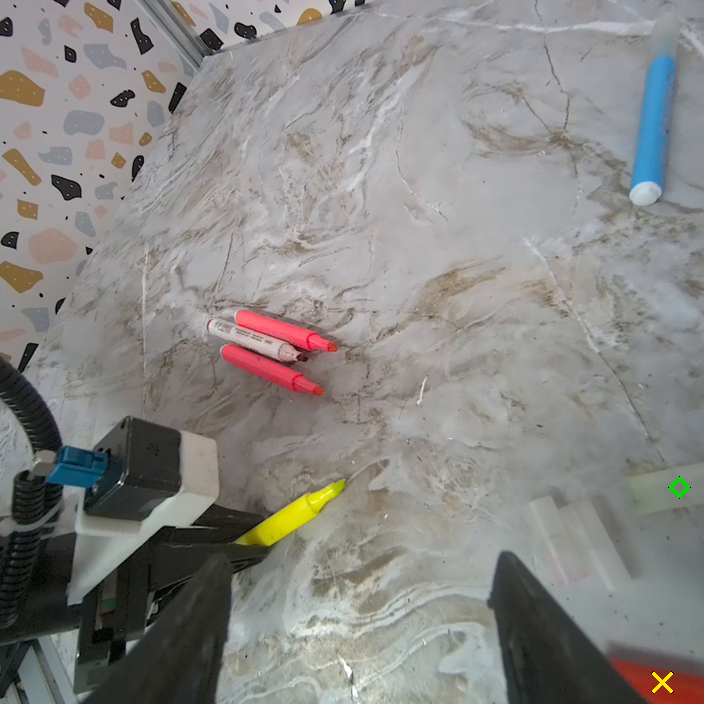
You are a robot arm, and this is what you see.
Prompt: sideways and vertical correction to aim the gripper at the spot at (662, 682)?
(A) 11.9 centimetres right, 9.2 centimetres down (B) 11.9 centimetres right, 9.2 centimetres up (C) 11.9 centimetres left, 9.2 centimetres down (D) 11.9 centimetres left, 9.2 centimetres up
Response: (A)

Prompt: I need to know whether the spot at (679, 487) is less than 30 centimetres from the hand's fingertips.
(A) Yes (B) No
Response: (A)

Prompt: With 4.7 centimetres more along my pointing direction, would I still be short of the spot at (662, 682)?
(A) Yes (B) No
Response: (B)

